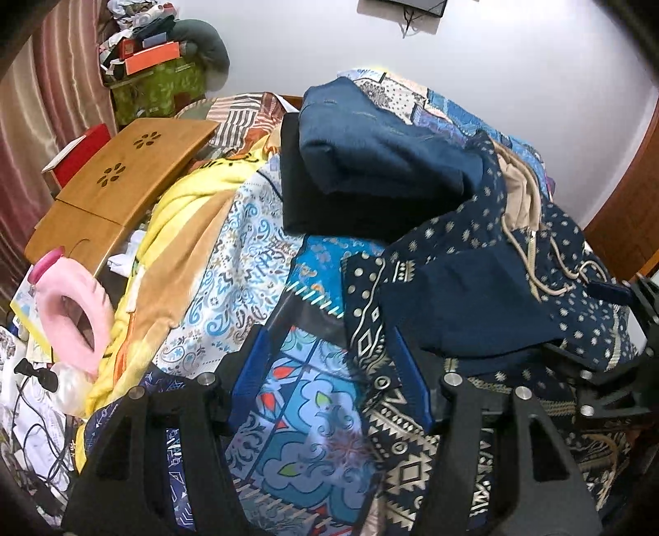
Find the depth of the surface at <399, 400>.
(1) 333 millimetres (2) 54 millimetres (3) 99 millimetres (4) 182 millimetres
(4)
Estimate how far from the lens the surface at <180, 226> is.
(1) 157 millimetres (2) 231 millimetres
(2)
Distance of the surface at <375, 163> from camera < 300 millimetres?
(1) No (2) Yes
(2)
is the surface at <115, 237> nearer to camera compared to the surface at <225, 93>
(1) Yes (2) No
(1)
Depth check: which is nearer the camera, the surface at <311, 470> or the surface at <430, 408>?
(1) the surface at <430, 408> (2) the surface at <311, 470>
(1)
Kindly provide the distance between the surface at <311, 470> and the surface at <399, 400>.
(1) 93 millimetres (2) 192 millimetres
(1)
